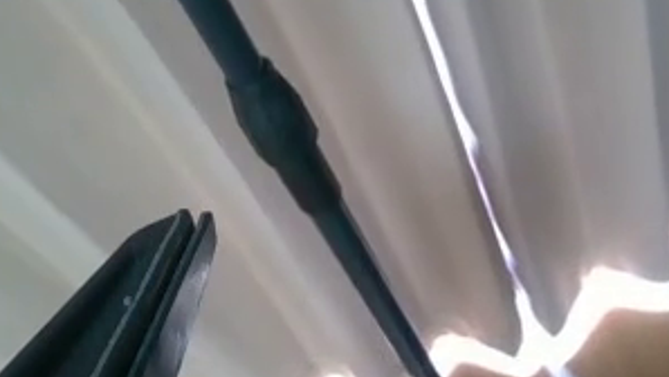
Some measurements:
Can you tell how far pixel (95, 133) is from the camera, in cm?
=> That's 65.0 cm.
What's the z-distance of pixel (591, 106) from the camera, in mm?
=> Approximately 706 mm.
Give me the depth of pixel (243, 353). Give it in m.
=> Roughly 0.913 m from the viewpoint.
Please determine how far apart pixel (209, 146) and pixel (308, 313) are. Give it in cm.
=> About 28.5 cm.
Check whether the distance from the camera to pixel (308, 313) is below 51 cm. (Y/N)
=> N
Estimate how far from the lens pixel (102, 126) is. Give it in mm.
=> 647 mm, roughly.
